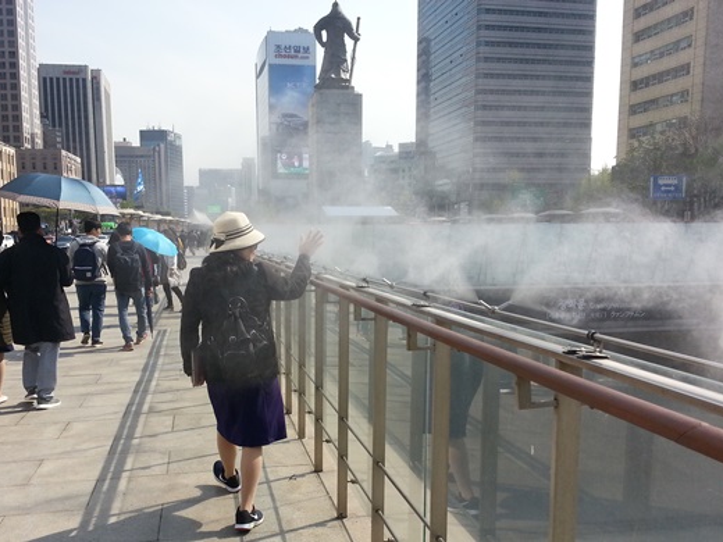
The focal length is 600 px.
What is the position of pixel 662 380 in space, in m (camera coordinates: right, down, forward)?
(0.62, 0.23, 1.28)

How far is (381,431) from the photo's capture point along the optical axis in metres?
2.57

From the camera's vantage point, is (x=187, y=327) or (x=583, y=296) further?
(x=583, y=296)

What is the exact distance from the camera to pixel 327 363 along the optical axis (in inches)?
144

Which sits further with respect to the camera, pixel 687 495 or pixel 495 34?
pixel 495 34

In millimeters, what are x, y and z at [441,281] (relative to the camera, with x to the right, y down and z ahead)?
(2347, 310, 17783)

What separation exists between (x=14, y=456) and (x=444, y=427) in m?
3.07

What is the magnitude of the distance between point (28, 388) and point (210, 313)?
3.03 m

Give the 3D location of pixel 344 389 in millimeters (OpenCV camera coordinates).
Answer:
(-92, 615, 3076)

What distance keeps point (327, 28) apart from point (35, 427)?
4684 centimetres

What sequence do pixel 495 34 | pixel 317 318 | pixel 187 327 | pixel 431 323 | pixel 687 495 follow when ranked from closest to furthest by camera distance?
pixel 687 495 < pixel 431 323 < pixel 187 327 < pixel 317 318 < pixel 495 34

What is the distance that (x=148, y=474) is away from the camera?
11.3ft

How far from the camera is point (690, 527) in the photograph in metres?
1.46

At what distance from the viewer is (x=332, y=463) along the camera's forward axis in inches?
147

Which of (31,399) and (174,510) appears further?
(31,399)

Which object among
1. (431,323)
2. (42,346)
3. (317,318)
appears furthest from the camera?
(42,346)

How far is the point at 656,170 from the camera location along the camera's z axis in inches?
1667

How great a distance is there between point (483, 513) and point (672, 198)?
131 ft

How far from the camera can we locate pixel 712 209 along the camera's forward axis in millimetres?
36727

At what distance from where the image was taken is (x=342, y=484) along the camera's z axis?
119 inches

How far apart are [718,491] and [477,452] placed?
0.95 meters

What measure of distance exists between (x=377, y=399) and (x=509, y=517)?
0.85 meters

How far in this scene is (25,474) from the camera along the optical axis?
3419 mm
